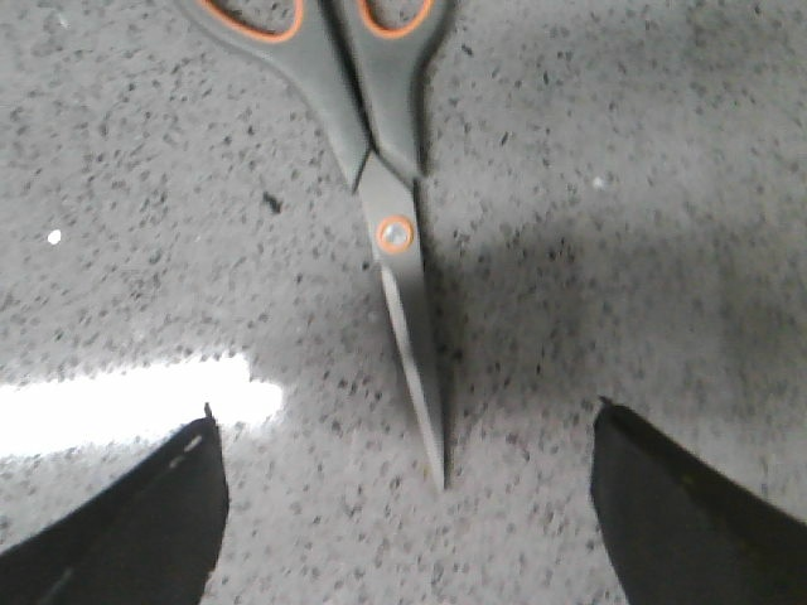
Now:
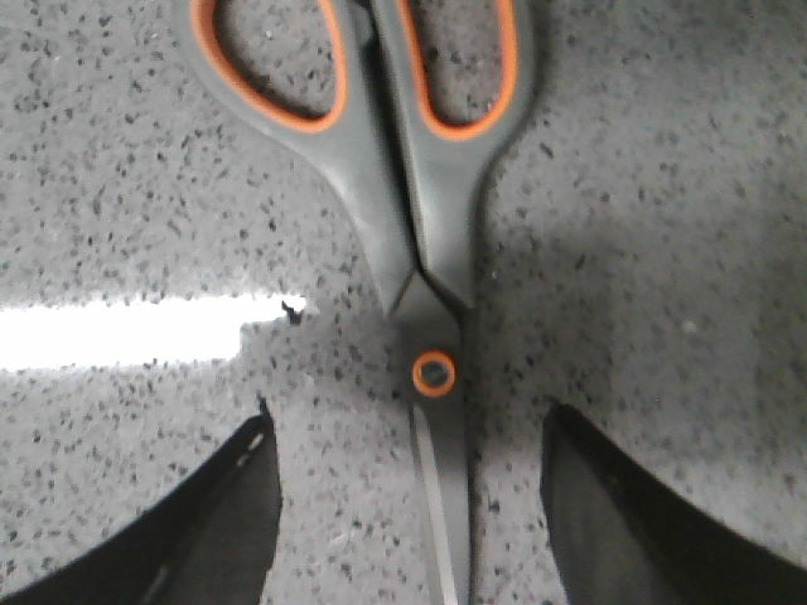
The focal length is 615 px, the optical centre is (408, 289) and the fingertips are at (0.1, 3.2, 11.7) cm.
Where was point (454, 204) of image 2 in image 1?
[396, 90]
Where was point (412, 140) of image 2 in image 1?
[358, 42]
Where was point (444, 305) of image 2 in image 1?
[397, 178]
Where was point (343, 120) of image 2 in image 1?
[303, 28]
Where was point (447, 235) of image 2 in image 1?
[392, 114]
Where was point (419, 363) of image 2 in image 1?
[381, 227]
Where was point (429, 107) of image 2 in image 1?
[369, 17]
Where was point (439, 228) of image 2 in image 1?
[386, 110]
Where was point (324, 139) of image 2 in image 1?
[288, 46]
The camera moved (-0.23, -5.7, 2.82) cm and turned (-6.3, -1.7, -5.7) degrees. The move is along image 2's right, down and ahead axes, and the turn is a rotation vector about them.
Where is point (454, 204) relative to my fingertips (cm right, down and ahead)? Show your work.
Match in image 1: (396, 90)
Lens distortion: small
Corrected for the turn = (396, 90) rotated by (6.3, 1.7, 5.7) degrees = (438, 13)
Shift in y = 13 - 204 = -191 px
Pixels from centre = 13 - 289 = -276 px
Depth = (focal length · move down - pixels from centre · move ahead) / shift = (615 · (-5.7) - (-276) · 2.82) / (-191) = (-3505.5 - (-778.32)) / (-191) = -2727.18 / (-191) = 14.3 cm
Right of the camera = (x - centre x) · depth / focal length = (454 - 408) · 14.3 / 615 = 1.1 cm
Down from the camera = (y - centre y) · depth / focal length = (204 - 289) · 14.3 / 615 = -2.0 cm
From the fingertips = (right, down, depth) - fingertips = (1.1, -2.0, 14.3) - (0.1, 3.2, 11.7) = (1.0, -5.2, 2.6) cm
Between the fingers? no
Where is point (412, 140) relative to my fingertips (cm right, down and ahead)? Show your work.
Match in image 1: (358, 42)
Lens distortion: small
Corrected for the turn = (358, 42) rotated by (6.3, 1.7, 5.7) degrees = (404, -43)
Shift in y = -43 - 140 = -183 px
Pixels from centre = -43 - 289 = -332 px
Depth = (focal length · move down - pixels from centre · move ahead) / shift = (615 · (-5.7) - (-332) · 2.82) / (-183) = (-3505.5 - (-936.24)) / (-183) = -2569.26 / (-183) = 14.0 cm
Right of the camera = (x - centre x) · depth / focal length = (412 - 408) · 14.0 / 615 = 0.1 cm
Down from the camera = (y - centre y) · depth / focal length = (140 - 289) · 14.0 / 615 = -3.4 cm
From the fingertips = (right, down, depth) - fingertips = (0.1, -3.4, 14.0) - (0.1, 3.2, 11.7) = (0.0, -6.6, 2.3) cm
Between the fingers? no
